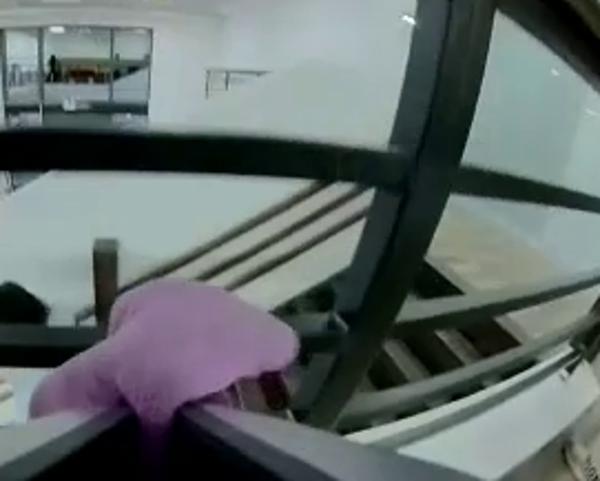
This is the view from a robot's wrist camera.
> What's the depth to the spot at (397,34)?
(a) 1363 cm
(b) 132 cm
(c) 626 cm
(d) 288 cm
(d)
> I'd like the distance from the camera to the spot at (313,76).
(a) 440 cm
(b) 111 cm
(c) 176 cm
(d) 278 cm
(c)
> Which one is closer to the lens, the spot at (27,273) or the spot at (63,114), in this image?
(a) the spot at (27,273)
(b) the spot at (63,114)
(a)
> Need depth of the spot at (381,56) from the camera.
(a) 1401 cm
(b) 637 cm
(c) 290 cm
(c)
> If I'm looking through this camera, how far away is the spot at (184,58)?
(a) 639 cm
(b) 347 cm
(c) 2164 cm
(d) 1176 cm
(a)
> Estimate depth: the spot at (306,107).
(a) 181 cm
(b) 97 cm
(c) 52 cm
(a)
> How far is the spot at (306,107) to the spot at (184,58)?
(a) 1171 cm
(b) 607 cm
(b)
